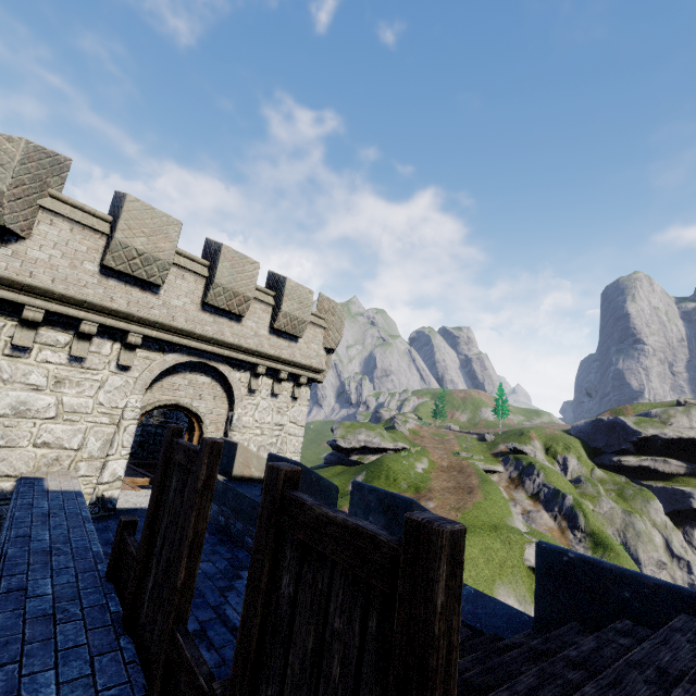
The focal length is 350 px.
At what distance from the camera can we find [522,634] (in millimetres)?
2947

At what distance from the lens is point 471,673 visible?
2027 millimetres

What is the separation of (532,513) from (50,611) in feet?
167

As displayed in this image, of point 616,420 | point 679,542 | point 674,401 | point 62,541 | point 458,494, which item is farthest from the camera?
point 674,401

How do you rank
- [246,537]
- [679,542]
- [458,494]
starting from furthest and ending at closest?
[679,542], [458,494], [246,537]

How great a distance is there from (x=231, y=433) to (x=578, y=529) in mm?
44936

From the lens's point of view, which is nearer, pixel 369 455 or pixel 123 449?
pixel 123 449

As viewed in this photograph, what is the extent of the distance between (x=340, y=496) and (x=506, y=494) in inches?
886

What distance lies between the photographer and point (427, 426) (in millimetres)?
75125

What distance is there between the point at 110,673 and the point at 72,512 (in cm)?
400

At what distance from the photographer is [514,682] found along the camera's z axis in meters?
1.74

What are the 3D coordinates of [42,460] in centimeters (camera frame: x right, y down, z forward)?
(-675, 249, 770)

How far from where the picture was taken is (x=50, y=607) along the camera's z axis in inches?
123

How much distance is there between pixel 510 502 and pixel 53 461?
50126 millimetres

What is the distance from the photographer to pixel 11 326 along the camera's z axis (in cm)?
736

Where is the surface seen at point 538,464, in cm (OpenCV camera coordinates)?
(2826, 1731, 5153)

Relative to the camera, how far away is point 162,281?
8.98 m

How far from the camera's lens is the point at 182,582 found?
2.39 metres

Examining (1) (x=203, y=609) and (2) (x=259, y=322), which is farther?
(2) (x=259, y=322)

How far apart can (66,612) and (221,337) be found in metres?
8.00

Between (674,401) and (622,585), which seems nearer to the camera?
(622,585)

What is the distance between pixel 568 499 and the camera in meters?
42.8

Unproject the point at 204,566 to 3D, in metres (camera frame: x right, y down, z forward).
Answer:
(-2.69, 4.11, 6.55)
